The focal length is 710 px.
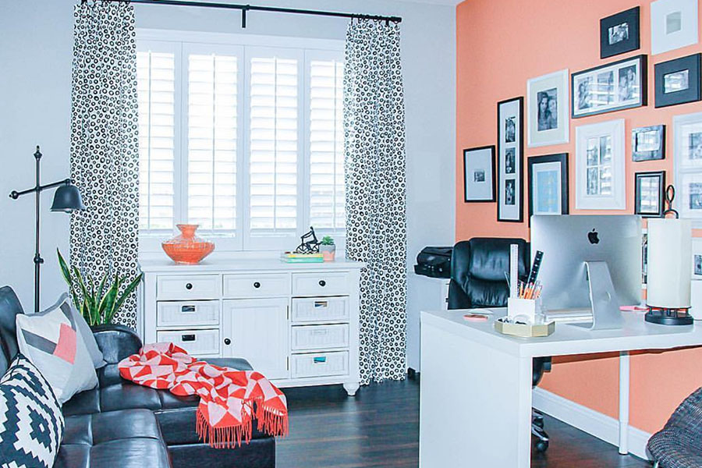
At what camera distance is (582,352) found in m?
2.67

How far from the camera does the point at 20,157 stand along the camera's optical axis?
4781mm

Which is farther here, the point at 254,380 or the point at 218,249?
the point at 218,249

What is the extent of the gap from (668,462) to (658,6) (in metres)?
2.32

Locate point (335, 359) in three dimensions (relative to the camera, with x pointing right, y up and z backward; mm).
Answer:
(-105, -866, -4898)

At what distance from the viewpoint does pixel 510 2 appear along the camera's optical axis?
4938mm

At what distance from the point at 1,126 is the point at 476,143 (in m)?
3.35

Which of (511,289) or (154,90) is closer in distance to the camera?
(511,289)

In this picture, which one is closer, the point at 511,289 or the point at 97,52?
the point at 511,289

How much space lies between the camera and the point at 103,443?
256cm

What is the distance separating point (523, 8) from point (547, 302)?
259 cm

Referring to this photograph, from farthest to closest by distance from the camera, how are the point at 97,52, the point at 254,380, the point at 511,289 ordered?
the point at 97,52
the point at 254,380
the point at 511,289

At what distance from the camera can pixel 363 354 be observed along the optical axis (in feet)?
17.3

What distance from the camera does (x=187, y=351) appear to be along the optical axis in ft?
15.2

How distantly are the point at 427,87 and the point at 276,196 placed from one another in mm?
1487

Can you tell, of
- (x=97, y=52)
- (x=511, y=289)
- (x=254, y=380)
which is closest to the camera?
(x=511, y=289)

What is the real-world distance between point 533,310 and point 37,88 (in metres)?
3.72

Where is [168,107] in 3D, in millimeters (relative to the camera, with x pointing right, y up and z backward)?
(-1289, 897, -5039)

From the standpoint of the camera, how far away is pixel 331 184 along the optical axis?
541 cm

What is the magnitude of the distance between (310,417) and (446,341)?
1628 millimetres

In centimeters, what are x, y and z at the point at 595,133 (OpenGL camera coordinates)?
(140, 57, -407)

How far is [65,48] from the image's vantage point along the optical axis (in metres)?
4.85

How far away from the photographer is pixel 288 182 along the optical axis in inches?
208
